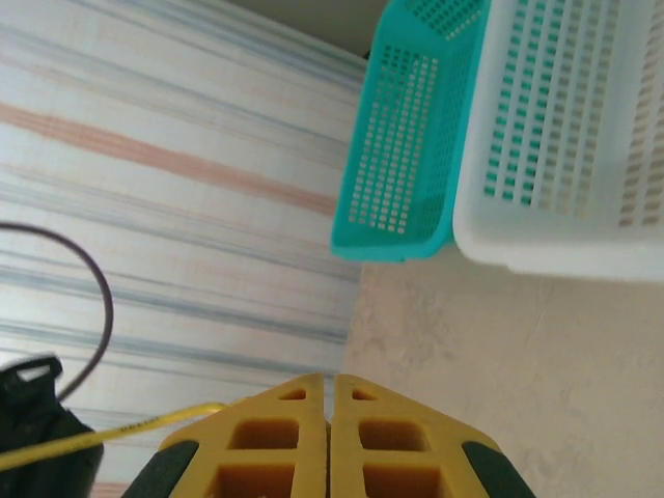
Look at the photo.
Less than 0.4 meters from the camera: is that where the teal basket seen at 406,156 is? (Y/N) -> N
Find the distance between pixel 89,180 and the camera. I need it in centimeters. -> 62.0 centimeters
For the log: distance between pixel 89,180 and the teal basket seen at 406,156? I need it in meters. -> 0.475 meters
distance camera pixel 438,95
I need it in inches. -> 22.1 inches
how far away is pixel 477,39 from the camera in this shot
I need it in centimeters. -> 31.5 centimeters
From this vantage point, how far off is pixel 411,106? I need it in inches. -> 22.1 inches
